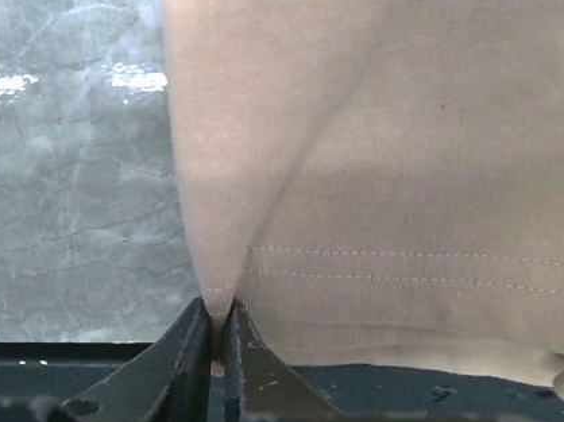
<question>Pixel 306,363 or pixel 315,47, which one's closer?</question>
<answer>pixel 315,47</answer>
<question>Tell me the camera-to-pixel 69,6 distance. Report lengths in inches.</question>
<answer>4.5</answer>
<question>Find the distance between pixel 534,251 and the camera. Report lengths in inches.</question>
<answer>5.6</answer>
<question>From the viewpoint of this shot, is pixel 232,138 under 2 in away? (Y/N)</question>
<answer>N</answer>
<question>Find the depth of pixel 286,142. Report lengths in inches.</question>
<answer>5.0</answer>
